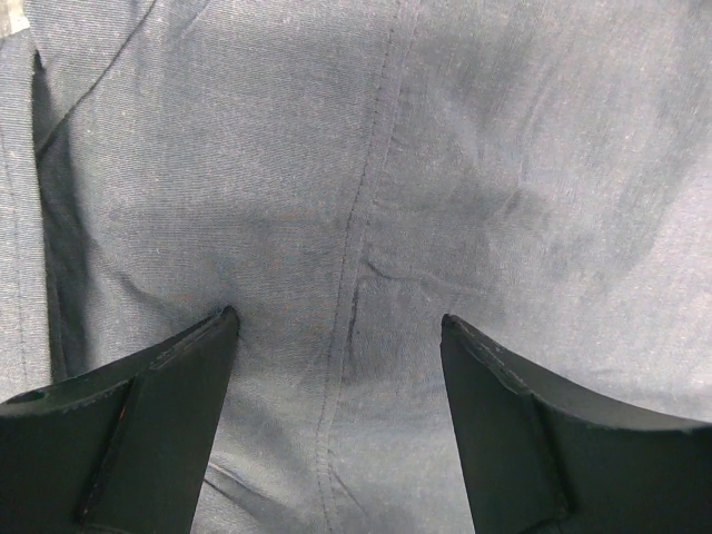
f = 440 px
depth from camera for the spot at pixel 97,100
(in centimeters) 11.8 centimeters
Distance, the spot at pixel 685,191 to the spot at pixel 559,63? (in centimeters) 7.9 centimeters
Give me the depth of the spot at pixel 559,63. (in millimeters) 140 millimeters
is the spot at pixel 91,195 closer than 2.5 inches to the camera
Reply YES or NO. NO
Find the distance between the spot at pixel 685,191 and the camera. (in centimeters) 16.9 centimeters
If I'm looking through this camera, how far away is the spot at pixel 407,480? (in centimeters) 19.7 centimeters
